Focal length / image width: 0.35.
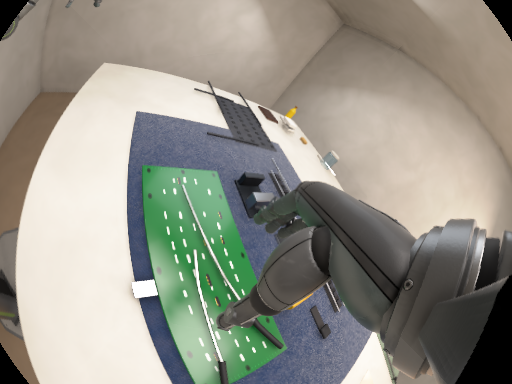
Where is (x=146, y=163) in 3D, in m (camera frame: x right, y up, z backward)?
(-0.379, 0.099, -0.534)

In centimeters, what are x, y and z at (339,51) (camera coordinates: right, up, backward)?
(118.5, 199.3, -179.2)

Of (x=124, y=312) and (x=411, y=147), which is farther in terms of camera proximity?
(x=411, y=147)

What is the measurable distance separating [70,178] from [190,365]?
604 millimetres

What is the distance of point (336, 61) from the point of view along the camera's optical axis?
1.856m

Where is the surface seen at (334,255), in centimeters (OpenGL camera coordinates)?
(3.4, -2.8, -7.0)

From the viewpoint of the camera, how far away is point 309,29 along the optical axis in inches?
66.70

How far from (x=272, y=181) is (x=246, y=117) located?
606 millimetres

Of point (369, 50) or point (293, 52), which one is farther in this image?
point (293, 52)

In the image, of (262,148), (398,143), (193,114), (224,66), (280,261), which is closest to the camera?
(280,261)

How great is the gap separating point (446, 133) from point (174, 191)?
7.381 ft

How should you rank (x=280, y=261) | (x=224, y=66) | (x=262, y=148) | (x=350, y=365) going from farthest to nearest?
1. (x=224, y=66)
2. (x=262, y=148)
3. (x=350, y=365)
4. (x=280, y=261)

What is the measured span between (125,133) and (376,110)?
223.7cm

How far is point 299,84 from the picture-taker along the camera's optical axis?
7.761ft

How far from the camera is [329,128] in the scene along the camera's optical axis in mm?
2042

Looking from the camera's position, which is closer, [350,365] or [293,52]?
[350,365]

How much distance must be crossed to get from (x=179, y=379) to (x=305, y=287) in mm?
453

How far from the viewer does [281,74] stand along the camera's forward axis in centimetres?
230.2

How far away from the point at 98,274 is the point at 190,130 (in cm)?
70.3

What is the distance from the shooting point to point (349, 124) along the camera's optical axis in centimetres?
183.2

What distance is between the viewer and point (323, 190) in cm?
10.9

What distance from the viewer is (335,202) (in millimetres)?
91

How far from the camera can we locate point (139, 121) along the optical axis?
2.022ft
